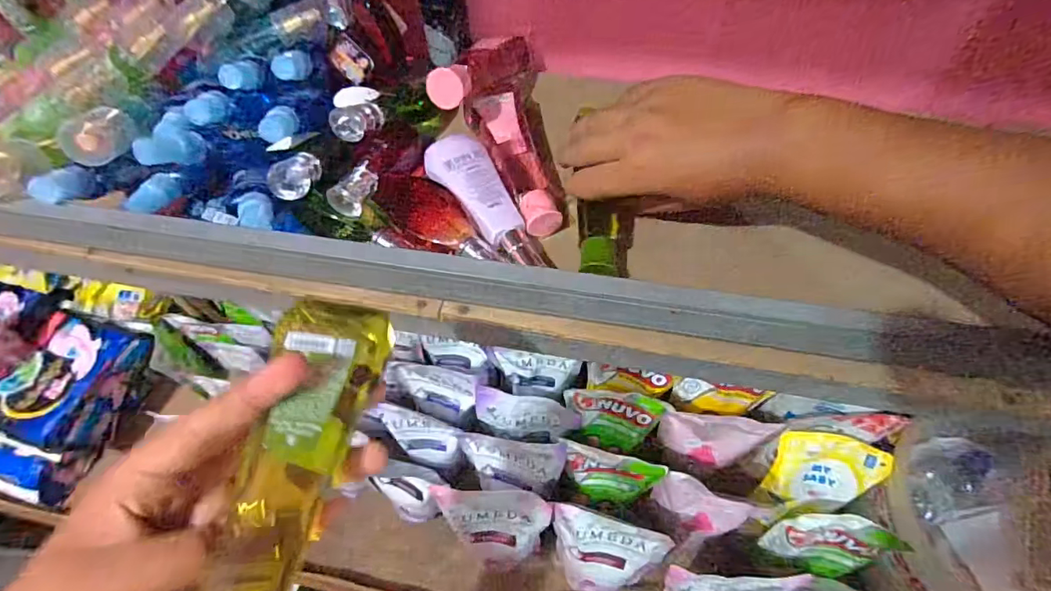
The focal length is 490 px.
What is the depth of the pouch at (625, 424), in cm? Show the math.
Edges: (564, 399), (672, 409)
True span ~ 14.1 cm
Span in the image = sqrt((672 - 564)**2 + (409 - 399)**2) = 108 px
Distance = focal length * true span / span in the image = 490 * 14.1 / 108 = 64.0 cm
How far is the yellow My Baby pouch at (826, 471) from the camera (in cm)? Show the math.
Edges: (768, 469), (891, 474)
True span ~ 14.7 cm
Span in the image = sqrt((891 - 768)**2 + (474 - 469)**2) = 123 px
Distance = focal length * true span / span in the image = 490 * 14.7 / 123 = 58.6 cm
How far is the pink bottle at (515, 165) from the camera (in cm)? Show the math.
Edges: (488, 95), (561, 230)
True span ~ 13.5 cm
Span in the image = sqrt((561 - 488)**2 + (230 - 95)**2) = 153 px
Distance = focal length * true span / span in the image = 490 * 13.5 / 153 = 43.2 cm
